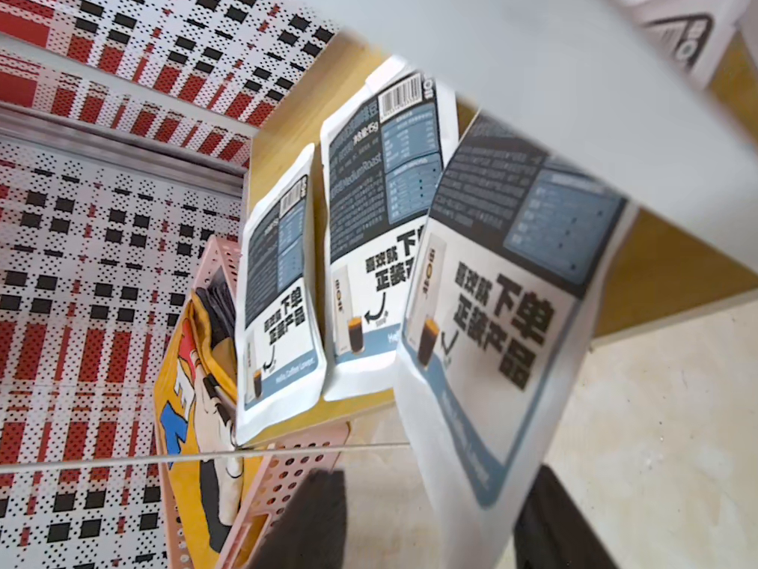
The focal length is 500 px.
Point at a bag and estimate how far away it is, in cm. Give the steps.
Location: (279, 345)
Edges: (281, 178), (281, 421)
Apparent span = 421 − 178 = 243 px
True span ≈ 12.3 cm
Depth = focal length × true span ÷ apparent span = 500 × 12.3 ÷ 243 = 25.3 cm
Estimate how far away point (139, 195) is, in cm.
81.7
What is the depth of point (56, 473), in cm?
64.2
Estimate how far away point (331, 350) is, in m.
0.212
